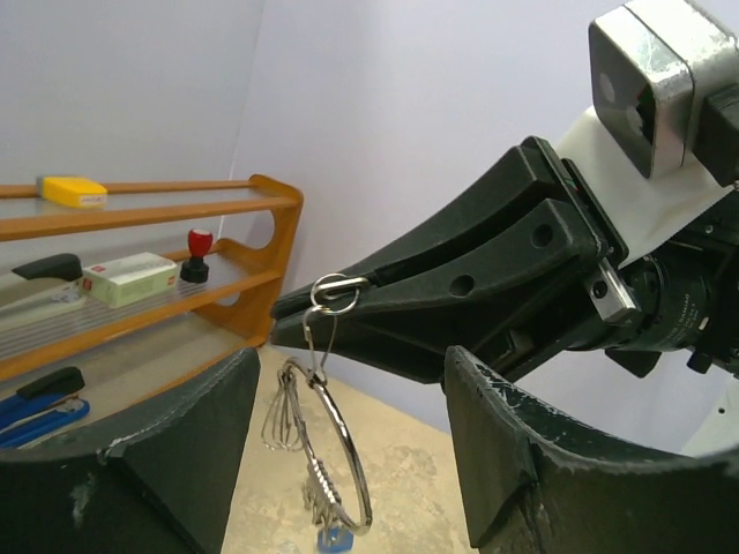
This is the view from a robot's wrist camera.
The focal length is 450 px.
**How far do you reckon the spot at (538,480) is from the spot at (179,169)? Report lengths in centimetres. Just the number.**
80.0

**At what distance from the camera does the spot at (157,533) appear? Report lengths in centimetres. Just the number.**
7.8

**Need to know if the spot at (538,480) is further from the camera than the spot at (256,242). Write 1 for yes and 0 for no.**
0

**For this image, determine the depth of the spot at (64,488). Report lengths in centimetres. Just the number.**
5.4

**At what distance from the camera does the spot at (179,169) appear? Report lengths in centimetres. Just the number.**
75.0

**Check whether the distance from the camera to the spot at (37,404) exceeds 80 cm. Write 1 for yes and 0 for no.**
0

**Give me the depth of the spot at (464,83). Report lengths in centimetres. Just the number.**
68.8

